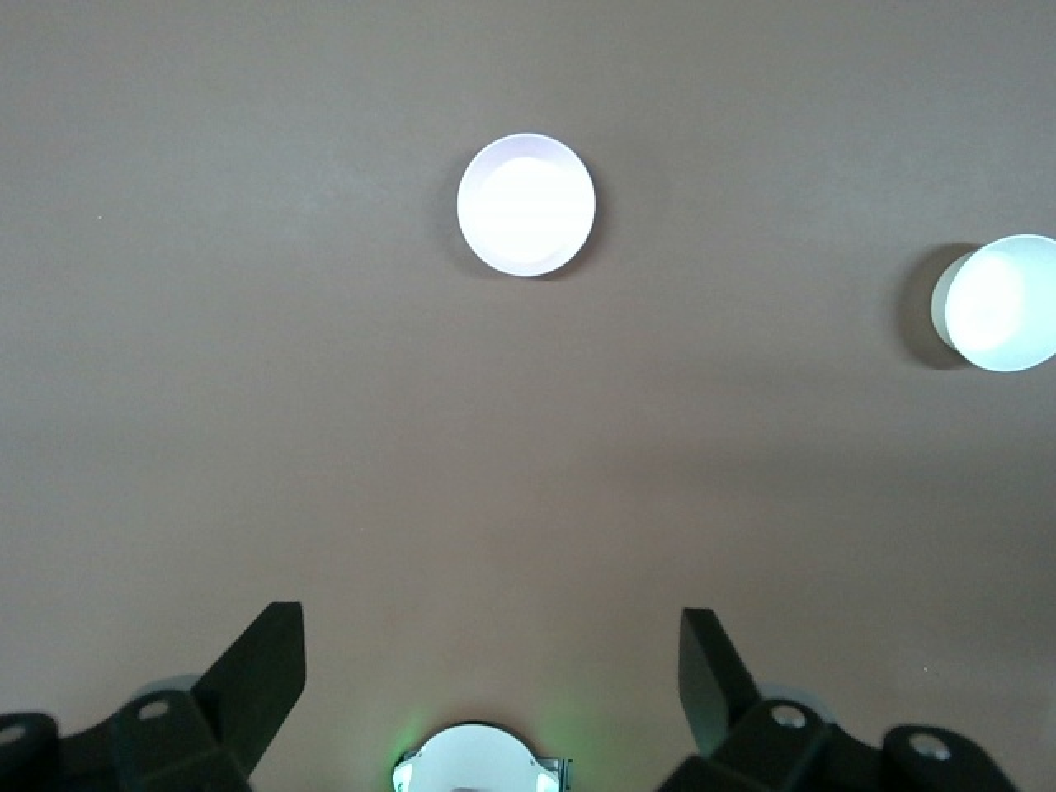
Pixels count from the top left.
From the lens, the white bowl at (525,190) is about 23.2 inches away.
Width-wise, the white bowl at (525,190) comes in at 4.9 inches.
